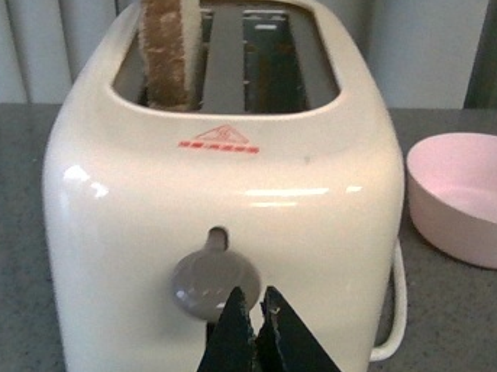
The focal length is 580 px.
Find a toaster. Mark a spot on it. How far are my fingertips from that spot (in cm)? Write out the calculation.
Where the fingertips would meet: at (240, 295), depth: about 10.2 cm
Toaster: at (284, 164), depth: about 17.1 cm
Ahead = object depth - fingertip depth = 17.1 - 10.2 = 6.9 cm
Right of the fingertips: about 1.9 cm
Down from the fingertips: about -2.4 cm
Total distance = sqrt(ahead^2 + right^2 + down^2) = sqrt(6.9^2 + 1.9^2 + (-2.4)^2) = 7.5 cm
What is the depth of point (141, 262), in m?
0.177
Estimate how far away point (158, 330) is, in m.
0.188
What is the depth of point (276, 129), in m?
0.185
